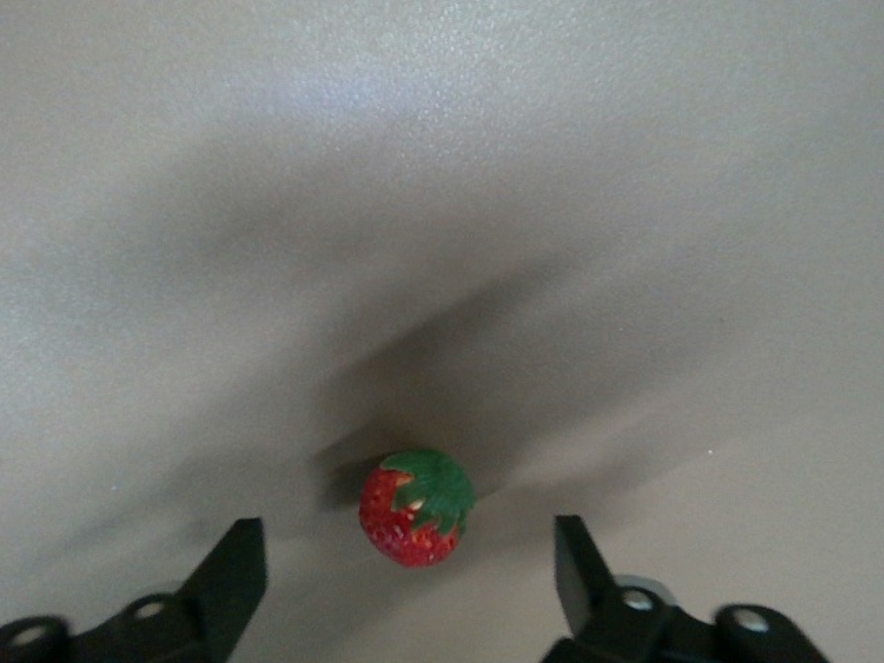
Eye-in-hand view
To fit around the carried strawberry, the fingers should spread 0.03 m.
